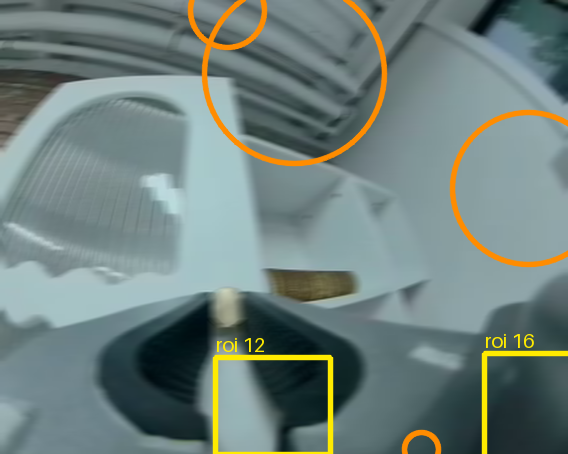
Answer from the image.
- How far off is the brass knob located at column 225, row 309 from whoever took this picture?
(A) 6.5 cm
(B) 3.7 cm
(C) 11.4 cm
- (C)
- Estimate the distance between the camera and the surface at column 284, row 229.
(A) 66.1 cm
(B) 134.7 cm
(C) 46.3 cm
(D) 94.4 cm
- (A)
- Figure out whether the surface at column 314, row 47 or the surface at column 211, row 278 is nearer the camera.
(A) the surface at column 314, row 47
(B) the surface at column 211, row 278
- (B)
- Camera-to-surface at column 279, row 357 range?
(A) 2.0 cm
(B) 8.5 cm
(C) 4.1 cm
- (B)
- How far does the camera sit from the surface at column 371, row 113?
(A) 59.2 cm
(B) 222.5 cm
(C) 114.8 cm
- (C)
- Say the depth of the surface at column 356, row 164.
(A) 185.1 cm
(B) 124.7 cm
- (B)
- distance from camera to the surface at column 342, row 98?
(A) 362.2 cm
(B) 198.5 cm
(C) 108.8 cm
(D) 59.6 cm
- (C)
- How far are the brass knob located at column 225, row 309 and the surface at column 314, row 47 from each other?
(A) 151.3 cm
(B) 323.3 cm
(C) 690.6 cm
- (A)
